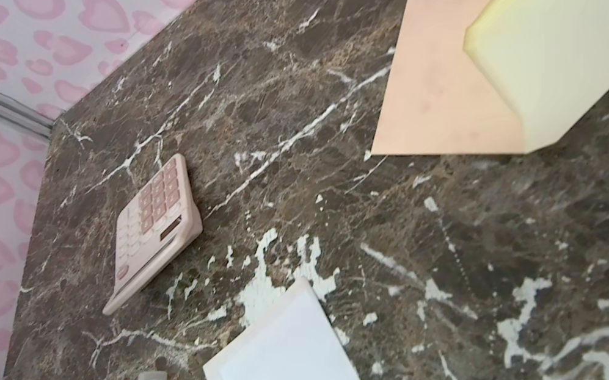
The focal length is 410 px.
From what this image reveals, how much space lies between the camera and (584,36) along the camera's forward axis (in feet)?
0.84

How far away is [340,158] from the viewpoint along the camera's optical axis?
34.5 centimetres

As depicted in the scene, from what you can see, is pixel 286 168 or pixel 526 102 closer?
pixel 526 102

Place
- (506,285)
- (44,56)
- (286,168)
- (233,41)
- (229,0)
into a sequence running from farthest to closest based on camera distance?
(44,56), (229,0), (233,41), (286,168), (506,285)

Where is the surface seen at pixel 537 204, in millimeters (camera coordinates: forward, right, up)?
(247, 140, -9)

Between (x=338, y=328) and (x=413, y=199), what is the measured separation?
0.335 feet

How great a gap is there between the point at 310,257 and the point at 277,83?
0.18 meters

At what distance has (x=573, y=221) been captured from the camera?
23.3 centimetres

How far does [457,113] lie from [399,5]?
12.6 centimetres

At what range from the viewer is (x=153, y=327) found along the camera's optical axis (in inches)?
16.18

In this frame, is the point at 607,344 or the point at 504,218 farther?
the point at 504,218

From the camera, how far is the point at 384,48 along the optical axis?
358 millimetres

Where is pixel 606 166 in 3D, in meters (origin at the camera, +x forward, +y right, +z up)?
(0.233, 0.171, 0.012)

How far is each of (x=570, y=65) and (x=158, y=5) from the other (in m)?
0.57

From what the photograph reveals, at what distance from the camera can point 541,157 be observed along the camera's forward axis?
25.5 centimetres

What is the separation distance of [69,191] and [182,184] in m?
0.31

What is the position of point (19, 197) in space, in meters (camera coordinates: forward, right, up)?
(0.744, -0.517, -0.015)

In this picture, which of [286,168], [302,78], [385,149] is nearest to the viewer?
[385,149]

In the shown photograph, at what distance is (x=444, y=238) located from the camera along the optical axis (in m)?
0.27

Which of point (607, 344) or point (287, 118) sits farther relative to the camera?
point (287, 118)

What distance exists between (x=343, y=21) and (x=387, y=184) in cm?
17.3

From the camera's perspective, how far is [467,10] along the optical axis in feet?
1.03

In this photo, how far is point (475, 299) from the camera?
0.813 feet
